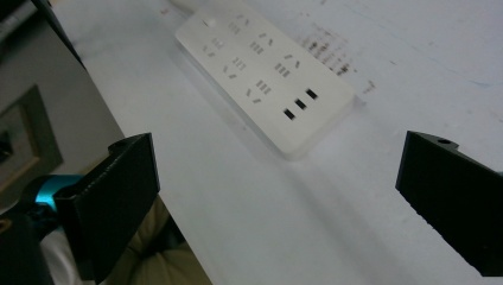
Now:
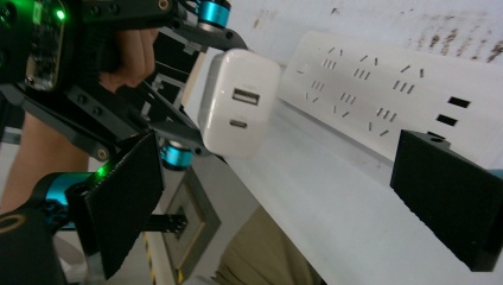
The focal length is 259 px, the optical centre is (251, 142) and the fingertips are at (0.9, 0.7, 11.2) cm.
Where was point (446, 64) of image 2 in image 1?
[314, 65]
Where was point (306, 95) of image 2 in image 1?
[204, 47]
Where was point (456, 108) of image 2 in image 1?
[308, 98]
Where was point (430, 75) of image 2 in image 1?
[302, 68]
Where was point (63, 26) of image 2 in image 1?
out of view
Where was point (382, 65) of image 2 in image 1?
[274, 47]
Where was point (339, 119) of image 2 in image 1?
[226, 78]
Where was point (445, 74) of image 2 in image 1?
[311, 72]
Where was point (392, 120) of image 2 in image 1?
[266, 93]
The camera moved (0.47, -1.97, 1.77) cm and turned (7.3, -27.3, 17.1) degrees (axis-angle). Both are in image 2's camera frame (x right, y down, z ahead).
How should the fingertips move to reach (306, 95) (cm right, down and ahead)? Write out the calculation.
Same point in image 1: (204, 47)
Lens distortion: small, but the point shifts too little to triangulate reliably
Depth ≈ 28.4 cm
Right of the camera = (x - centre x) · depth / focal length = (306 - 251) · 28.4 / 259 = 6.0 cm
Down from the camera = (y - centre y) · depth / focal length = (95 - 142) · 28.4 / 259 = -5.2 cm
Offset = (right, down, depth) - fingertips = (6.0, -5.2, 28.4) - (0.9, 0.7, 11.2) = (5.1, -5.9, 17.2) cm
Is that point where the fingertips would close? no
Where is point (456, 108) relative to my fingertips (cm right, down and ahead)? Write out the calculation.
Same point in image 1: (308, 98)
Lens distortion: small
Corrected for the turn = (308, 98) rotated by (-7.3, 27.3, -17.1) degrees = (445, 86)
Disparity in y = 86 - 108 = -22 px
Pixels from centre = 86 - 142 = -56 px
Depth = (focal length · move down - pixels from centre · move ahead) / disparity = (259 · (-1.97) - (-56) · 1.77) / (-22) = (-510.23 - (-99.12)) / (-22) = -411.11 / (-22) = 18.7 cm
Right of the camera ≈ 15.0 cm
Down from the camera ≈ -2.4 cm
Offset = (right, down, depth) - fingertips = (15.0, -2.4, 18.7) - (0.9, 0.7, 11.2) = (14.1, -3.1, 7.5) cm
Is that point where the fingertips would close? no
